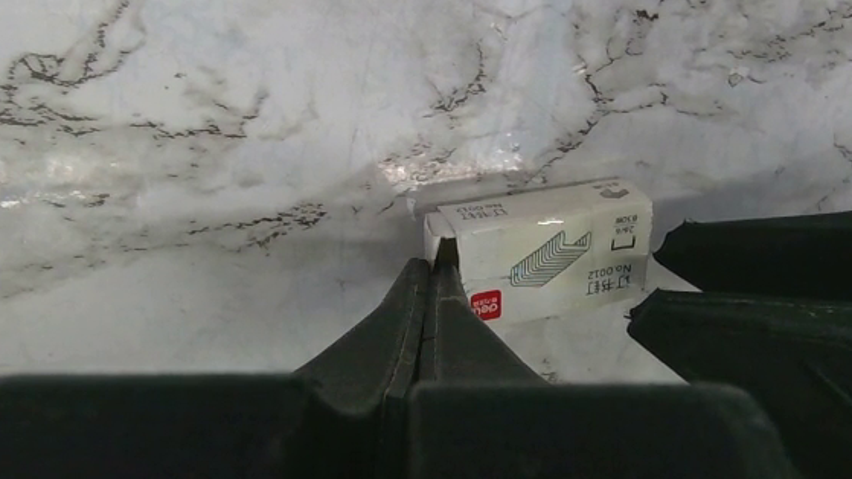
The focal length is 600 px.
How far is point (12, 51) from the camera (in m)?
0.12
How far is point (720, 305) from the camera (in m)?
0.13
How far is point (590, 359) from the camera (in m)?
0.19
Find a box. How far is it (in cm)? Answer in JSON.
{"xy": [563, 249], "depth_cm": 15.2}
